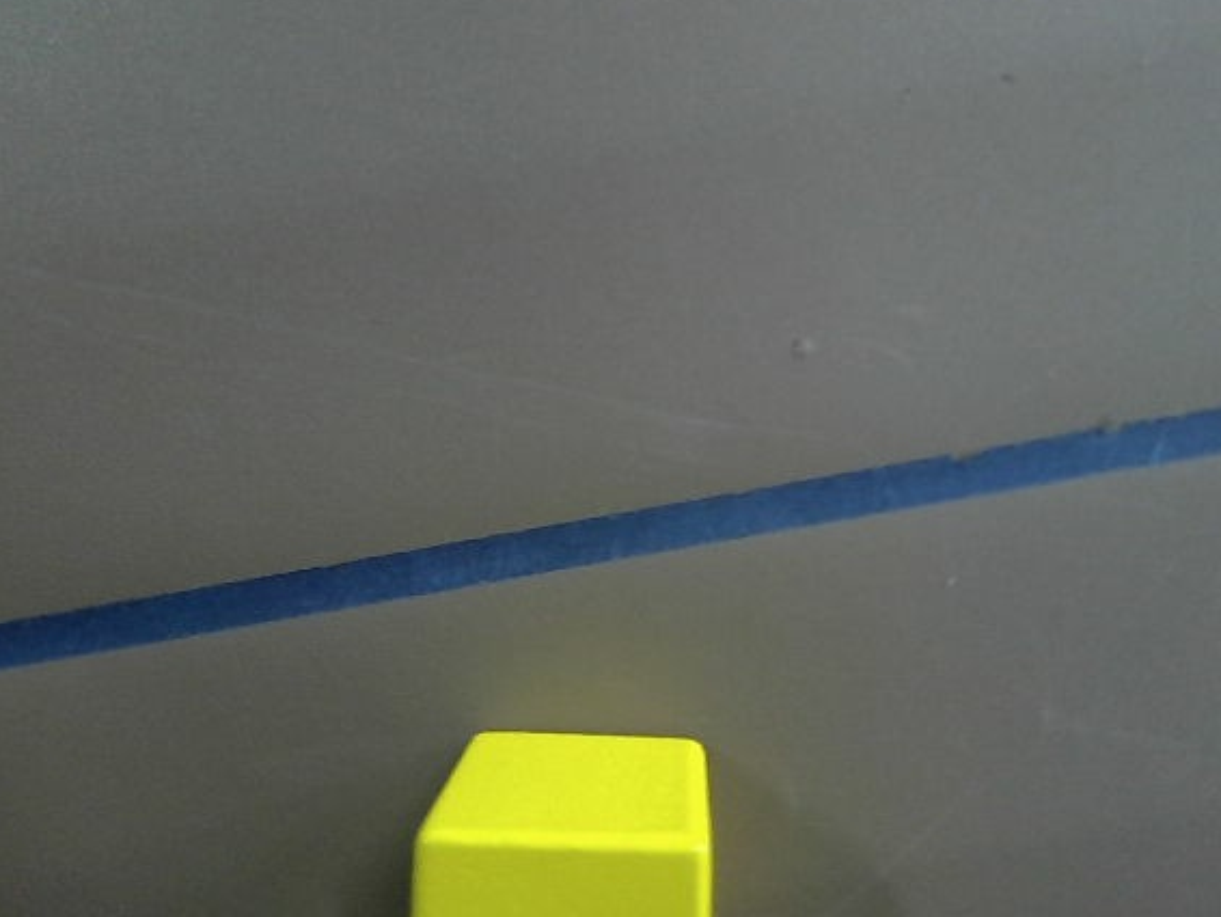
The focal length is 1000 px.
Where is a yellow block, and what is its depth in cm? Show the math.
Location: (551, 825)
Opposite edges: (423, 824), (708, 824)
Size in pixels = 708 - 423 = 285 px
Actual size: about 4.8 cm
Distance = focal length * actual size / size in pixels = 1000 * 4.8 / 285 = 16.8 cm
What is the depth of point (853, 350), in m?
0.210
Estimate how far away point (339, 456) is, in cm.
21.1
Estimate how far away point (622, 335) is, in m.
0.210
